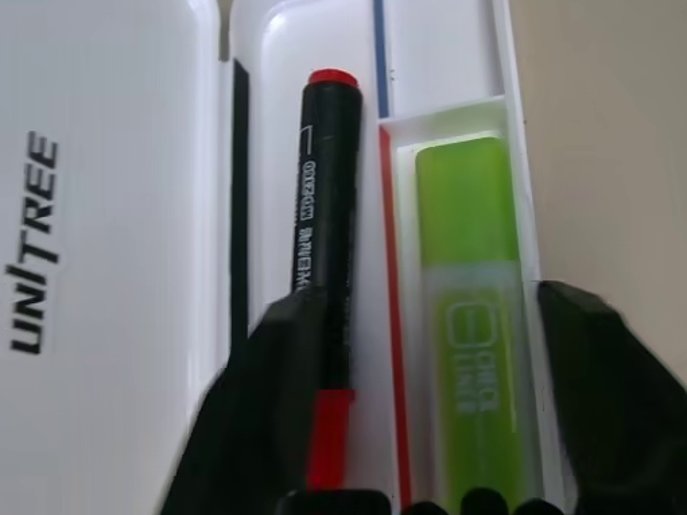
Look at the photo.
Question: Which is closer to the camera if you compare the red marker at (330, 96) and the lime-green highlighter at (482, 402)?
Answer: the lime-green highlighter

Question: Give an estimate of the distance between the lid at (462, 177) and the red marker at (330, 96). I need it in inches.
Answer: 2 in

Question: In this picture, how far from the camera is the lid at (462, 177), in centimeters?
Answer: 14 cm

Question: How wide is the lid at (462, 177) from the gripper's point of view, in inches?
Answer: 1 in

